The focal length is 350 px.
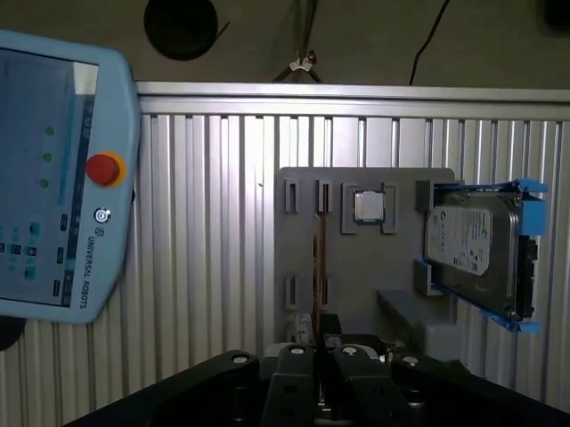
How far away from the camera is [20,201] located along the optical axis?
368 mm

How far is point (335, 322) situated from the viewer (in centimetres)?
14.9

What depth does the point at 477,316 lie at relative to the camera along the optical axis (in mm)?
429

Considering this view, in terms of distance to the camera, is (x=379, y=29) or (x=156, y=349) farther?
(x=379, y=29)

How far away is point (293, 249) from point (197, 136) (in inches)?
6.68

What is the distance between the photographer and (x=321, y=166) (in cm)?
40.7

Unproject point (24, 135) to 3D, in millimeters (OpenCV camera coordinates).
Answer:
(-272, -85, 363)

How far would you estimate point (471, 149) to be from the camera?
41.3cm

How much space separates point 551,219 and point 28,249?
0.601 metres

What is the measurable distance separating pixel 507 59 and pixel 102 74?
1.391 m

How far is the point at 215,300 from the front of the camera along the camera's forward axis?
41.2 cm

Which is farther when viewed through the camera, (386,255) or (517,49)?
(517,49)

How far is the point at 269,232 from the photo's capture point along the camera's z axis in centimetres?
41.0

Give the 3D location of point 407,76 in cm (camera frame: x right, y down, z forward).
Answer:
(42.6, -49.4, 122.3)

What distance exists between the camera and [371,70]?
1.213 m

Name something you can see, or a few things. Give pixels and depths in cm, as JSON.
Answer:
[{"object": "pale blue pendant", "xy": [44, 178], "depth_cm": 36.7}, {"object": "hard drive", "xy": [472, 250], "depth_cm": 31.6}, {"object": "square processor chip", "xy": [367, 207], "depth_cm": 39.5}, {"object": "slatted metal table", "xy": [206, 223], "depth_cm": 40.7}, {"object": "grey tray", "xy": [374, 268], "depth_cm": 41.2}]

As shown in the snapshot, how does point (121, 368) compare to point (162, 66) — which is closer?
point (121, 368)

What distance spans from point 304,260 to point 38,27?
1.341m
